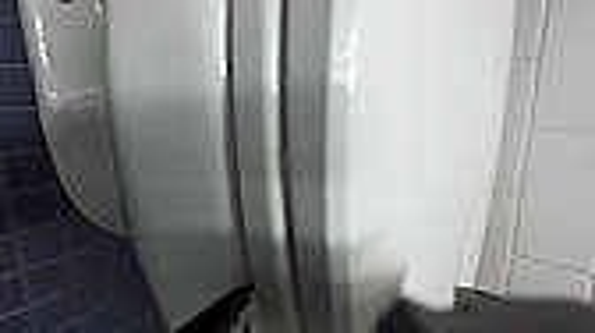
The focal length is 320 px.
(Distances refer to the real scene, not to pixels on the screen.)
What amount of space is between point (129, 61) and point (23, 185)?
0.406 metres

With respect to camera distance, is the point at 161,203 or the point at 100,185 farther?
the point at 100,185

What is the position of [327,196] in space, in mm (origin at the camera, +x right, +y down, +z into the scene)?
(11, 7, 99)

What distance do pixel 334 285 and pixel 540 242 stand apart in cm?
38.1

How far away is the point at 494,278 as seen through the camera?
402mm

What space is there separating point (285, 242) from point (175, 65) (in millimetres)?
71

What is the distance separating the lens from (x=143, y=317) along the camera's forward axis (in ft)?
1.780

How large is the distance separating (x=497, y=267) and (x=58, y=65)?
60.6cm

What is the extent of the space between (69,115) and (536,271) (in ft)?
1.928

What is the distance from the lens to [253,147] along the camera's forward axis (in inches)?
4.04

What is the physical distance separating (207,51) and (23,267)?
471mm

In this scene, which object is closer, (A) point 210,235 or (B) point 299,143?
(B) point 299,143

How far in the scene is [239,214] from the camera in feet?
0.373

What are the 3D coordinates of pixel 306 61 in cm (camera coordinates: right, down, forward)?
(0.4, -3.3, 9.3)

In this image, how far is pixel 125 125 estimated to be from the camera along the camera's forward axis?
0.120 metres

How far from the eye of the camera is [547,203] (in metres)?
0.359

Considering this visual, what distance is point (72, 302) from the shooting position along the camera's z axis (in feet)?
1.496

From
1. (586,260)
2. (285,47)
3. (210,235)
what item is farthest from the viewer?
(586,260)

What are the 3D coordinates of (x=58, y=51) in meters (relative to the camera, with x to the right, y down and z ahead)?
(-0.291, -0.155, 0.391)

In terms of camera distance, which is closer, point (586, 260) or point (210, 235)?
point (210, 235)

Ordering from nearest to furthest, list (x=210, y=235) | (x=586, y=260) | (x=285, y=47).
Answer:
(x=285, y=47) → (x=210, y=235) → (x=586, y=260)

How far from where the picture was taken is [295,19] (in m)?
0.092

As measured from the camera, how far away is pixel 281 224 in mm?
106
